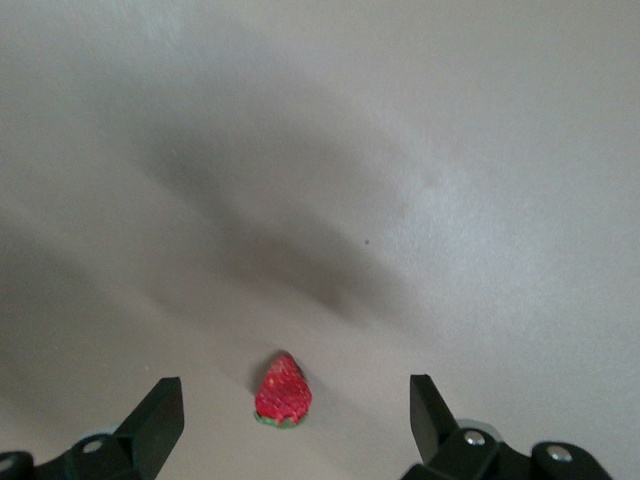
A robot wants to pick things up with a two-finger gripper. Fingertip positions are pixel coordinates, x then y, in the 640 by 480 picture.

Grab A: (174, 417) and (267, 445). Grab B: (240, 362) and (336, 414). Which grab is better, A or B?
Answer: B

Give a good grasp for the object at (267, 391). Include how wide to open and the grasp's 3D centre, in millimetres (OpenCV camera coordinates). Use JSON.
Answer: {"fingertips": [[243, 374], [330, 399]], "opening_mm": 51, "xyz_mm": [-20, 82, 219]}

